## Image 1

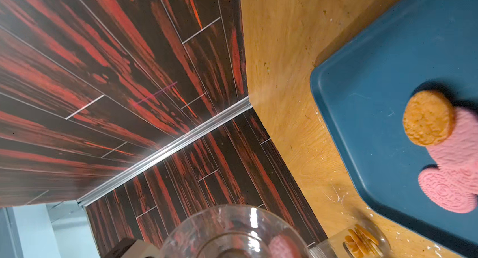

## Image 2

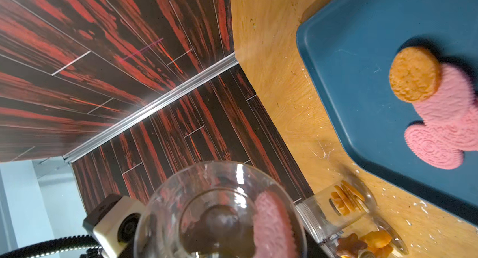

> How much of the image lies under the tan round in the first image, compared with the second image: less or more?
less
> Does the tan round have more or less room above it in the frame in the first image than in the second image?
more
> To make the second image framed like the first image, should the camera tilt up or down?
up
